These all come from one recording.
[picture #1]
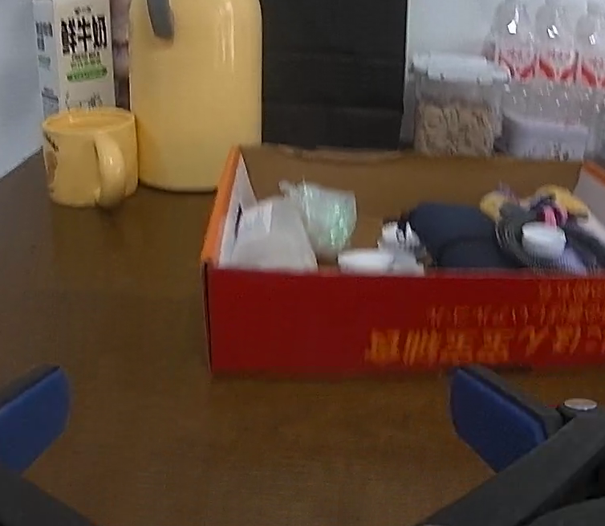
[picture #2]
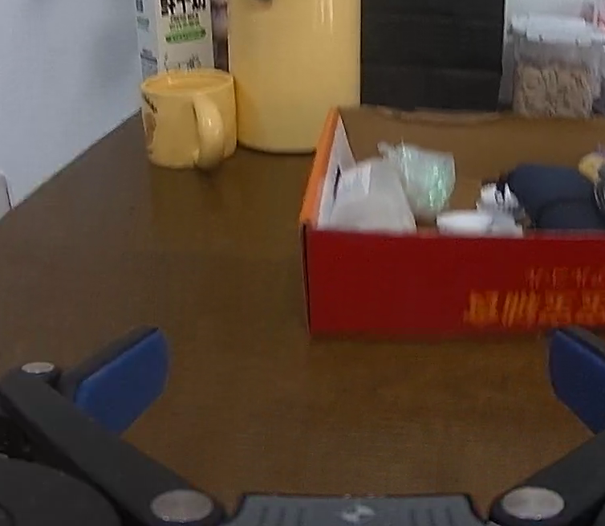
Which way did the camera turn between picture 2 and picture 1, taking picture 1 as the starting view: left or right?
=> left
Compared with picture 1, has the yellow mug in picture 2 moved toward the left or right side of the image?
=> right
